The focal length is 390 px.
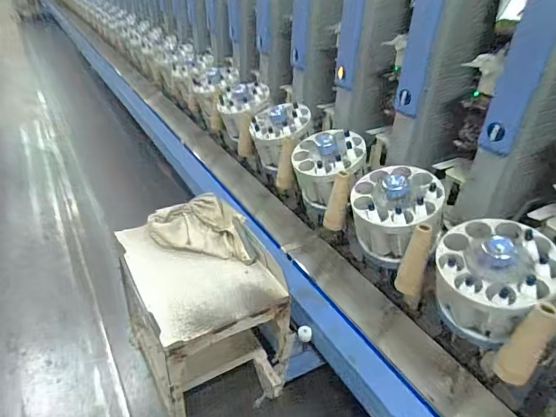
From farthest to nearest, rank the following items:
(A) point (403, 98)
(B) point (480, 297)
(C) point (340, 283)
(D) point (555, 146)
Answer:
1. (C) point (340, 283)
2. (A) point (403, 98)
3. (D) point (555, 146)
4. (B) point (480, 297)

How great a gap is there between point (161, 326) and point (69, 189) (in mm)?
1909

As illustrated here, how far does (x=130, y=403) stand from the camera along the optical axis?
137.9 centimetres

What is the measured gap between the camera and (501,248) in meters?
0.894

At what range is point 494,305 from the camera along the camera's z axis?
871 mm

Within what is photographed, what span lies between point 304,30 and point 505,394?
1.557 m

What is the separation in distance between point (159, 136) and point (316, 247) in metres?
1.574

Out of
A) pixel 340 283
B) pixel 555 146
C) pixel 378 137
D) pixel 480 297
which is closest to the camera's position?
pixel 480 297

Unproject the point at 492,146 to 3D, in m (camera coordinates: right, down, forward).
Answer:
(0.585, -0.170, 1.113)

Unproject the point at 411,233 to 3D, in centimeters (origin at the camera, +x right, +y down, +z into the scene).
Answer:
(35.3, 6.7, 106.5)

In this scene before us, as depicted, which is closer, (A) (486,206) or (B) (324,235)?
(A) (486,206)

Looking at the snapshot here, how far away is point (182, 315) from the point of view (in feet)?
3.515

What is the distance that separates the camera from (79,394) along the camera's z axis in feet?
4.606

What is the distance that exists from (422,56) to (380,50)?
22.4cm

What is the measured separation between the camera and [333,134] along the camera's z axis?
54.99 inches

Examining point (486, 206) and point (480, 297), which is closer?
point (480, 297)

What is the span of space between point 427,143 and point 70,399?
155.2cm

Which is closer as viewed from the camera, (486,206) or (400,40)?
(486,206)

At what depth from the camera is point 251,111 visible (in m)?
1.724

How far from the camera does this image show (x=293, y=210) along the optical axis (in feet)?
6.756

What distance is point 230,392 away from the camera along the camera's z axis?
55.61 inches

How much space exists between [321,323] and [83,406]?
2.947ft

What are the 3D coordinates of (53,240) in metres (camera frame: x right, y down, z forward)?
(-1.218, 0.172, 2.079)
